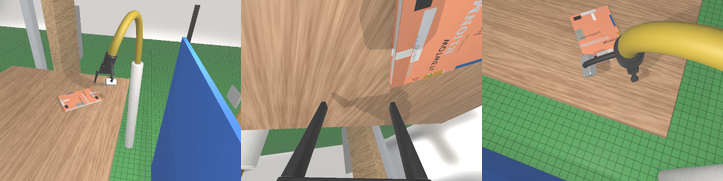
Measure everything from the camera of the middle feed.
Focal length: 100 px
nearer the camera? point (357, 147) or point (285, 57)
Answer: point (285, 57)
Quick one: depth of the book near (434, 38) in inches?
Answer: 4.0
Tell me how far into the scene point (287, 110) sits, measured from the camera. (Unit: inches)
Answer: 6.0
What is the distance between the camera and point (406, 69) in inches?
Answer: 5.0
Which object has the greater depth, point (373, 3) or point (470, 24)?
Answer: point (470, 24)
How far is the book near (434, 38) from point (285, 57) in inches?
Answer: 6.0
